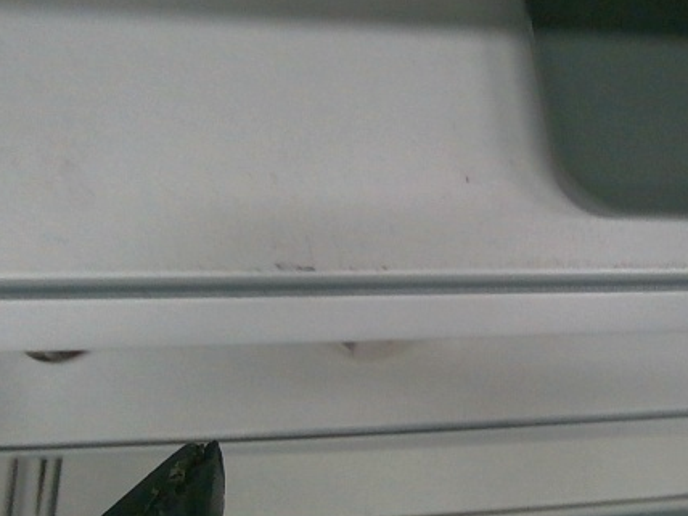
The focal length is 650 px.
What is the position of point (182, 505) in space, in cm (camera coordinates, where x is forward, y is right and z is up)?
(8.6, -2.1, -3.3)

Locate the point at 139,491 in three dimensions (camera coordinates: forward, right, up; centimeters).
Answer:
(8.5, -2.6, -3.0)

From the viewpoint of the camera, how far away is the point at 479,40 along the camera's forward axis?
320 millimetres

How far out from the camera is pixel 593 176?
275 mm

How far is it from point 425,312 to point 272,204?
7.7 centimetres

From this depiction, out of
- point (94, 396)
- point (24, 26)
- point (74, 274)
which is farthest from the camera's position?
point (94, 396)

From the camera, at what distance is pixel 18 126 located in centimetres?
29.0

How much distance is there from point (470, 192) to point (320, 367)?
1.002ft

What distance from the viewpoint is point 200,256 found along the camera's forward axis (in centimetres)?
26.3

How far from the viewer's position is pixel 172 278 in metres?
0.259

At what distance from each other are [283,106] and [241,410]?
1.009ft

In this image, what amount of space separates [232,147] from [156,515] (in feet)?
0.737

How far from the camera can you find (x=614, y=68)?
12.03 inches

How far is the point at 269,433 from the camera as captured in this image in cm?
54.4

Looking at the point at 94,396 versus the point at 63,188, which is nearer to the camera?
the point at 63,188

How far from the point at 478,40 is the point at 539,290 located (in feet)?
0.435

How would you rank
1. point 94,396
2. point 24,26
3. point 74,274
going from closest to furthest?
1. point 74,274
2. point 24,26
3. point 94,396

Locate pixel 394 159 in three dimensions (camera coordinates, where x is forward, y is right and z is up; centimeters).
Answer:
(28.7, 2.3, 4.3)

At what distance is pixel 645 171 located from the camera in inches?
10.97

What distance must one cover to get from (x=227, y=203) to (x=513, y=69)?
149mm

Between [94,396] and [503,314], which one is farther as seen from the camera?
[94,396]

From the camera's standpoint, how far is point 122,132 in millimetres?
290

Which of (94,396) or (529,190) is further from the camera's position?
(94,396)
